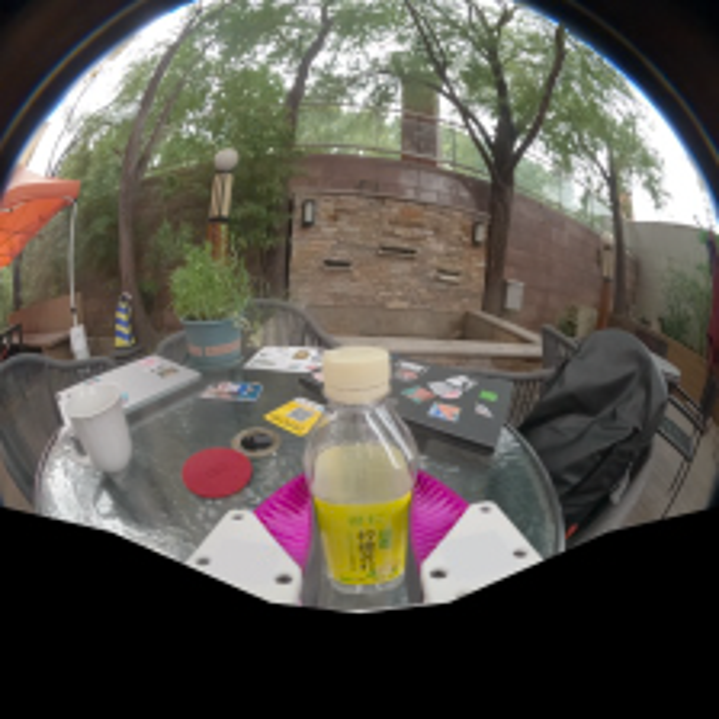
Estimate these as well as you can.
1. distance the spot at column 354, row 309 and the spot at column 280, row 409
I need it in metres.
~3.02 metres
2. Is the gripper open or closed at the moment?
The gripper looks partly closed, with its magenta fingers on either side of the bottle.
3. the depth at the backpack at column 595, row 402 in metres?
~0.39 metres
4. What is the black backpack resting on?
The black backpack is resting on a chair beside the table.
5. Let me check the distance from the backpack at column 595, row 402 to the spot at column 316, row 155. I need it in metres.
~3.73 metres
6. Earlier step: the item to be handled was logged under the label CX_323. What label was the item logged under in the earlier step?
The item was logged under the label CX_323.
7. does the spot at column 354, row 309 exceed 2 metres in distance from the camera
Yep
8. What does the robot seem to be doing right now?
It seems to be picking up or putting down a plastic drink bottle at an outdoor table.
